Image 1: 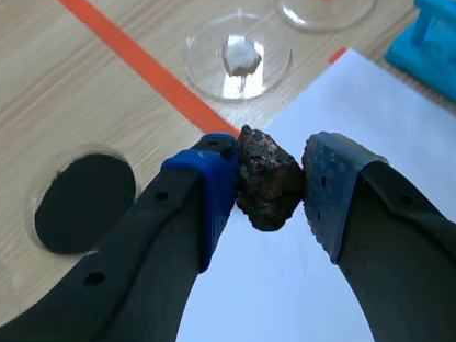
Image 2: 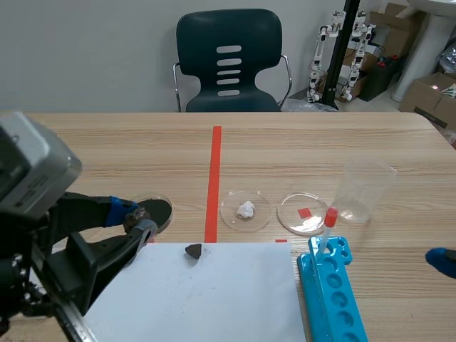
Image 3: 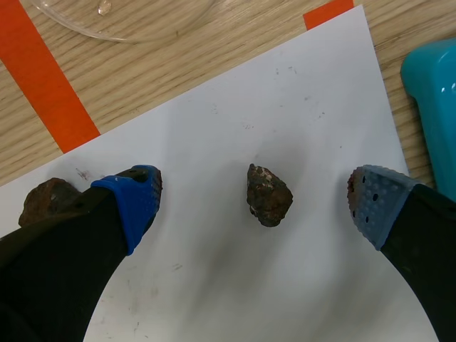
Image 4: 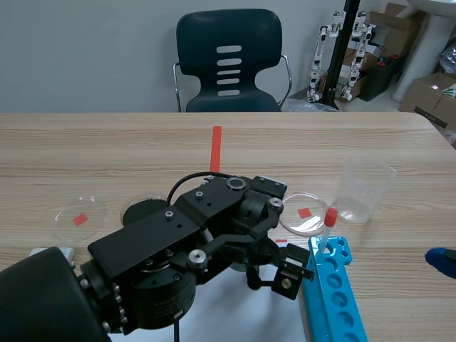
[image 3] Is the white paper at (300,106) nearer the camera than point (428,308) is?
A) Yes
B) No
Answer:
B
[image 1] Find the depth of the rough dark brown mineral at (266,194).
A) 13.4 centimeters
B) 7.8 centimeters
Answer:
A
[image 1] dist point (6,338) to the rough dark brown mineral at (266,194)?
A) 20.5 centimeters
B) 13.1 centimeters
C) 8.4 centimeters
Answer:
C
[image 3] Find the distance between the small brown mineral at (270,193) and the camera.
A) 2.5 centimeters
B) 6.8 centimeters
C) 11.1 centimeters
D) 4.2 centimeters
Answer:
C
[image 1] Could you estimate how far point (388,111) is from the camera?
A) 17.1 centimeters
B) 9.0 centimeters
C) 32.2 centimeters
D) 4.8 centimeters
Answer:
C
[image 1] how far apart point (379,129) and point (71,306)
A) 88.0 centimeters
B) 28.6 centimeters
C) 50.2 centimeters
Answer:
B
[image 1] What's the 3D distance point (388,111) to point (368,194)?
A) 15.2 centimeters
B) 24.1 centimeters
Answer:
B
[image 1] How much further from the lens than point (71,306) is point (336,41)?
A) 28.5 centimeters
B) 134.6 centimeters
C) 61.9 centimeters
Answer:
A
